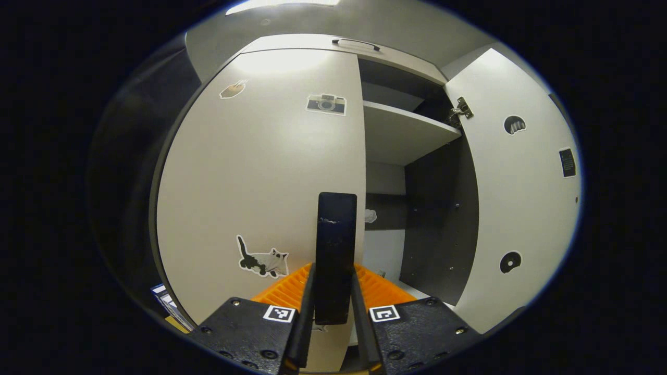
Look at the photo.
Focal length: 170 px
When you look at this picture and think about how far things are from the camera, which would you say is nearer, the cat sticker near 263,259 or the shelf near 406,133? The cat sticker.
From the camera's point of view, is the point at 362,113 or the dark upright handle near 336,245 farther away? The point at 362,113.
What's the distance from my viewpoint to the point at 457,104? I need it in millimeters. About 237 millimeters.
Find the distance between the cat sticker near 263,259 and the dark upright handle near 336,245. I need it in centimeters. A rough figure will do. About 8 centimeters.
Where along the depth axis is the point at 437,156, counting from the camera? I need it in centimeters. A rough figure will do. About 35 centimeters.
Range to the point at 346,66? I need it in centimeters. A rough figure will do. About 21 centimeters.
